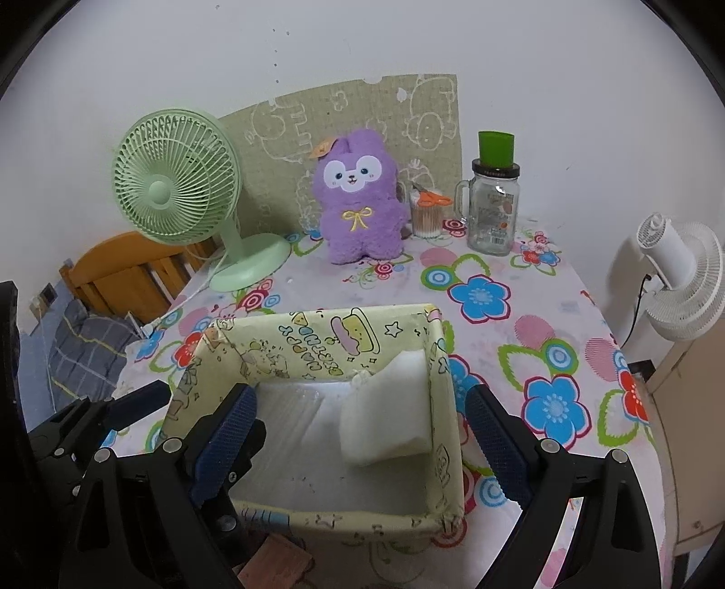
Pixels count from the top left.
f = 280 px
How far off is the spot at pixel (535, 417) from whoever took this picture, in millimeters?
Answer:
209 mm
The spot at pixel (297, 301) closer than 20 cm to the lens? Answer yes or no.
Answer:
no
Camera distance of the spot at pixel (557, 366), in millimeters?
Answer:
240 mm
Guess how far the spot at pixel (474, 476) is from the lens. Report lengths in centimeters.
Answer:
18.5 cm
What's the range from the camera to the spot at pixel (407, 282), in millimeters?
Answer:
383 mm
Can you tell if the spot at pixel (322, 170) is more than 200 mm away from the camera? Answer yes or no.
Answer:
yes
